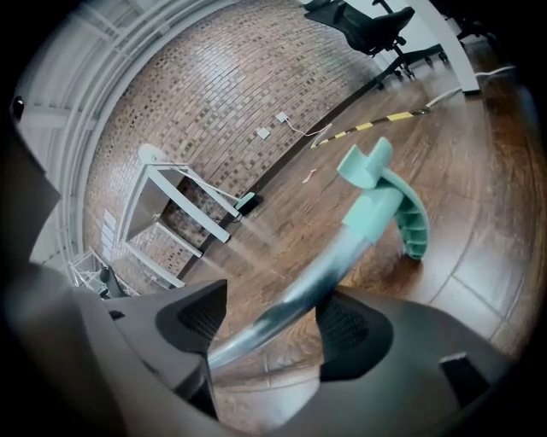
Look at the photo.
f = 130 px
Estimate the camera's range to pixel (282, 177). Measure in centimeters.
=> 89.0 cm
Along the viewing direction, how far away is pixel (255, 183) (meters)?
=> 1.247 m
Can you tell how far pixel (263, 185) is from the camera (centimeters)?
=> 125.6 cm
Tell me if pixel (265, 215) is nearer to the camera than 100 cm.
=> Yes
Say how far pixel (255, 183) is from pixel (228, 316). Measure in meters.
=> 1.153 m
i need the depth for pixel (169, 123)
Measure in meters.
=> 0.921 m
